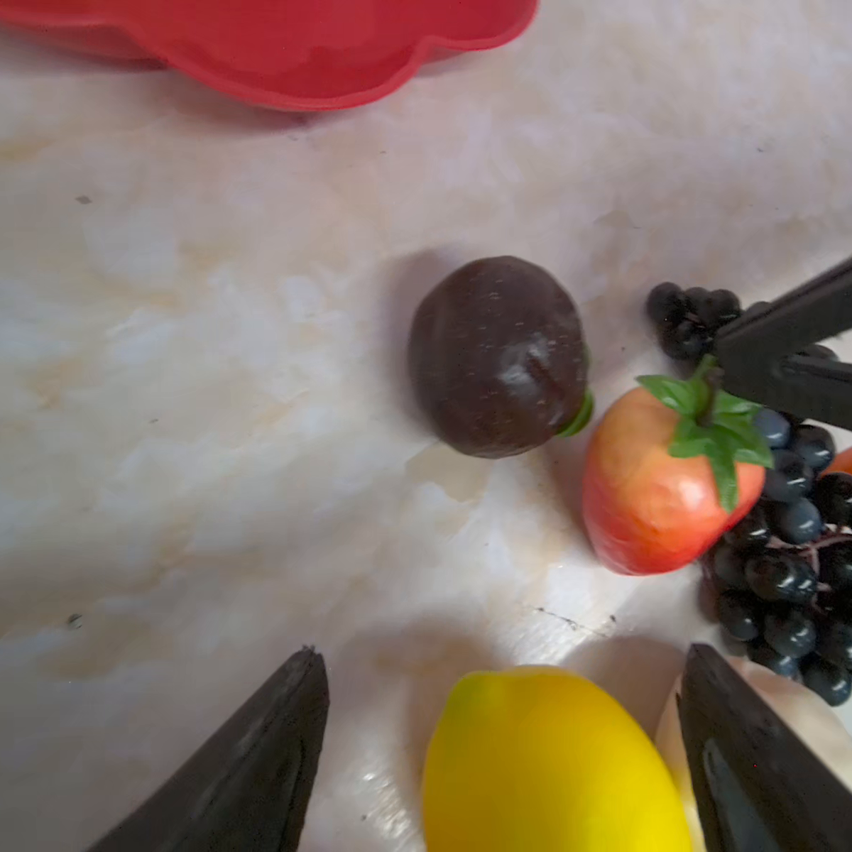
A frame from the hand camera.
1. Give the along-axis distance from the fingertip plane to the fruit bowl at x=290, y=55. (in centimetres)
17 centimetres
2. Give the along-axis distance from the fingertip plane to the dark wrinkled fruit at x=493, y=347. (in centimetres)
7 centimetres
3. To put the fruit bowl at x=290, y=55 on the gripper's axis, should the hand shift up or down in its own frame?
Up
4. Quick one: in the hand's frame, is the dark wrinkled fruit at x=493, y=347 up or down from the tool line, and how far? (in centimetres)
Up by 4 centimetres
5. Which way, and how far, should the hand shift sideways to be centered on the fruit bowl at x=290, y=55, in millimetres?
Left by 84 millimetres
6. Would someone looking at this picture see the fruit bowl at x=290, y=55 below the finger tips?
No
